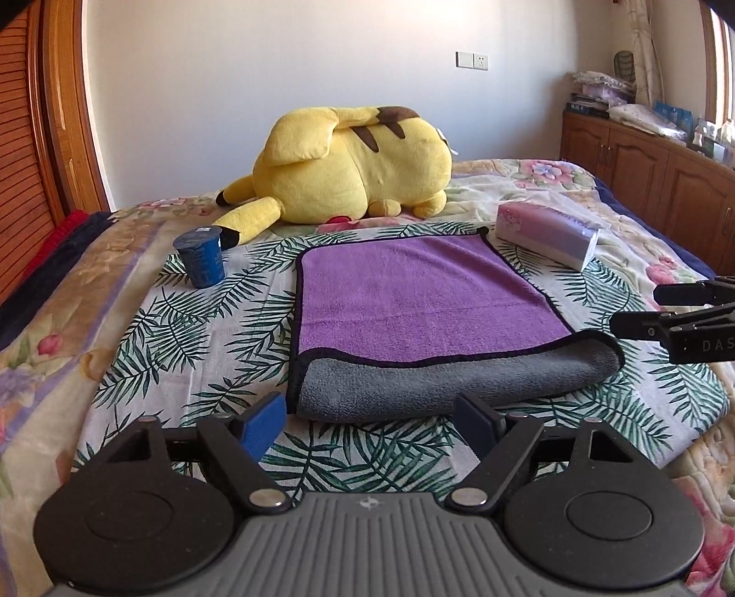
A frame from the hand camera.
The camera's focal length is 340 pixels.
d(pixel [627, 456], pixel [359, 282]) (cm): 35.8
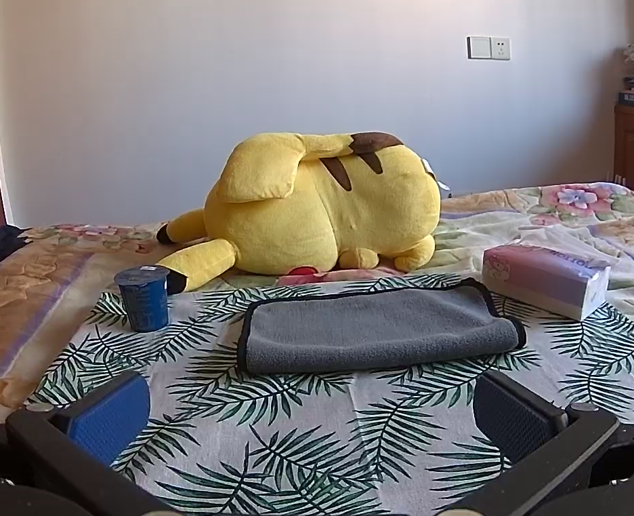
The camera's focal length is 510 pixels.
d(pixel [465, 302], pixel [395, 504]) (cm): 33.3
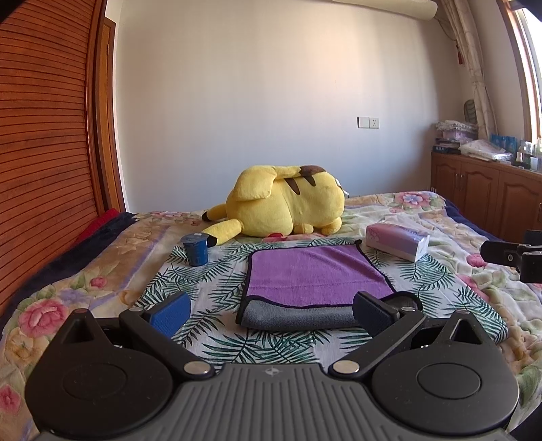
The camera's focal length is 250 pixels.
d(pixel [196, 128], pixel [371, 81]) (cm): 135.0
